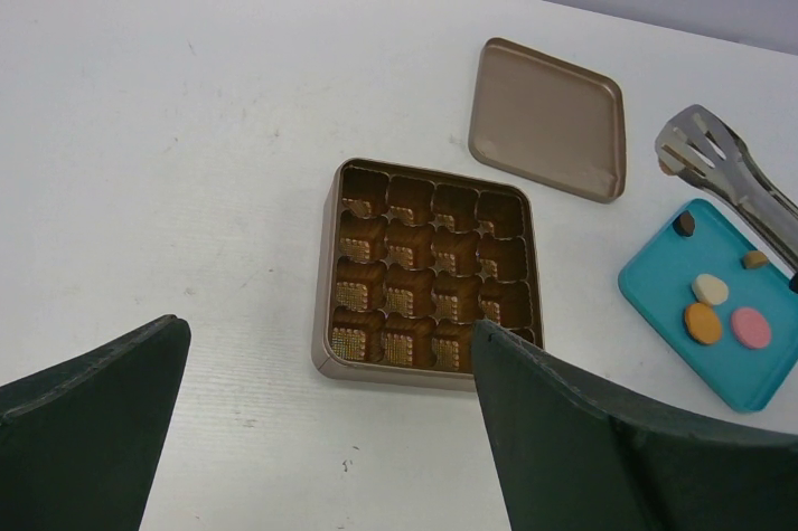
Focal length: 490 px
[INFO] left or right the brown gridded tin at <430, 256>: right
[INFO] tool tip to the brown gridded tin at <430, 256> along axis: 21.6 cm
